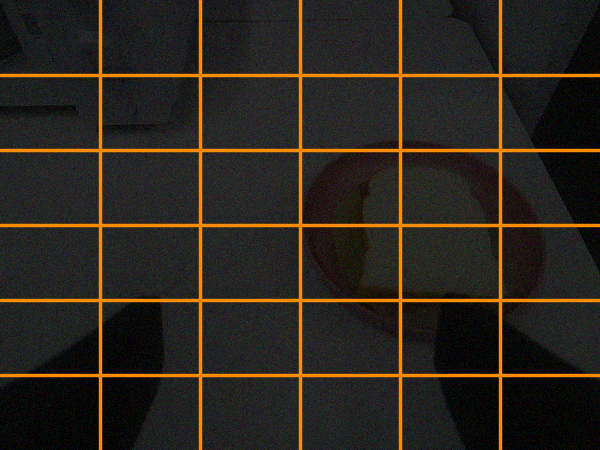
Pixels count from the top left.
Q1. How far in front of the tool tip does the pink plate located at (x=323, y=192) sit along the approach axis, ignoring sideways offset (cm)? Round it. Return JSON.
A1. {"answer_cm": 32}

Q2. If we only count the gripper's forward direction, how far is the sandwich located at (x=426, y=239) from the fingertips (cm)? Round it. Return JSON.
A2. {"answer_cm": 23}

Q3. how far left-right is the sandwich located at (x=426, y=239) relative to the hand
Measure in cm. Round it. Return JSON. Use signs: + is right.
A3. {"right_cm": 10}

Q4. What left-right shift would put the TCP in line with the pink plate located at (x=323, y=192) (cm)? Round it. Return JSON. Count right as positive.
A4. {"right_cm": 3}

